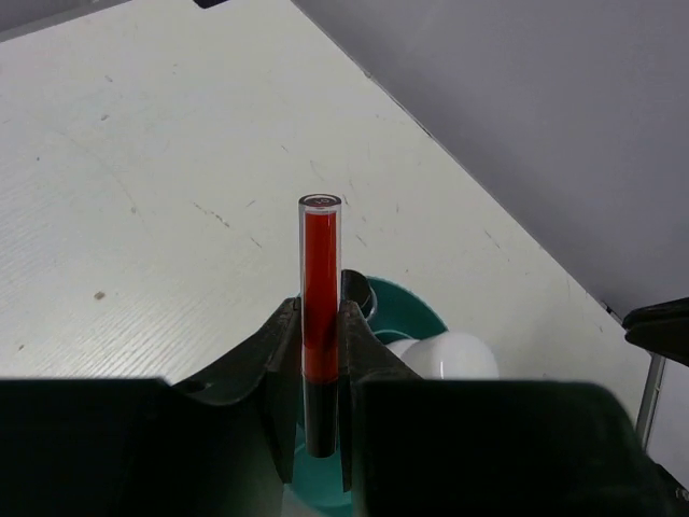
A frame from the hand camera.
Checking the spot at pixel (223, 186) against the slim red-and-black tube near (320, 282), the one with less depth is the slim red-and-black tube near (320, 282).
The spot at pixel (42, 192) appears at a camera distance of 313 mm.
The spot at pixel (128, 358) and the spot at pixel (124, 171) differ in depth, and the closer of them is the spot at pixel (128, 358).
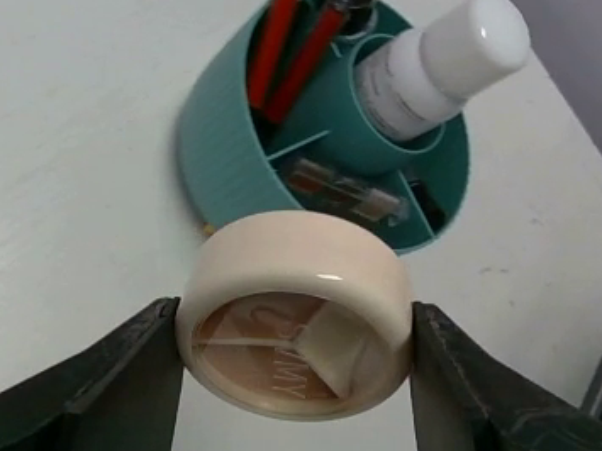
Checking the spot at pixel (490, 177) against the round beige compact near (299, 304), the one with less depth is the round beige compact near (299, 304).
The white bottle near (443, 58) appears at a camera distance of 274 mm.
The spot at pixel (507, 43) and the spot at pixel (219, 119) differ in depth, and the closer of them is the spot at pixel (507, 43).
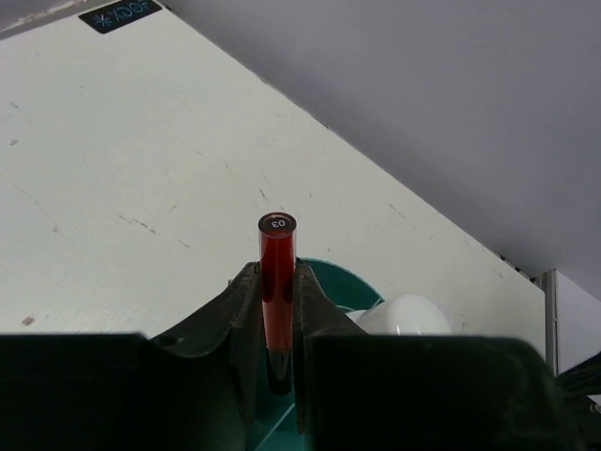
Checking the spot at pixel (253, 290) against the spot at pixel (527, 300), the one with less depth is the spot at pixel (253, 290).
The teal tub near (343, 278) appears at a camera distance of 282 mm.
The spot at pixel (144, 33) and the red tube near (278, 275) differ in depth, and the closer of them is the red tube near (278, 275).
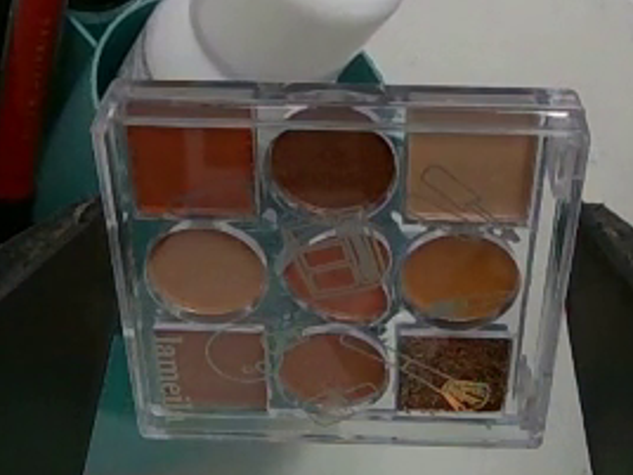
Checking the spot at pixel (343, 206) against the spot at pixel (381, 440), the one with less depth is the spot at pixel (343, 206).
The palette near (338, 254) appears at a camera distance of 142 mm.
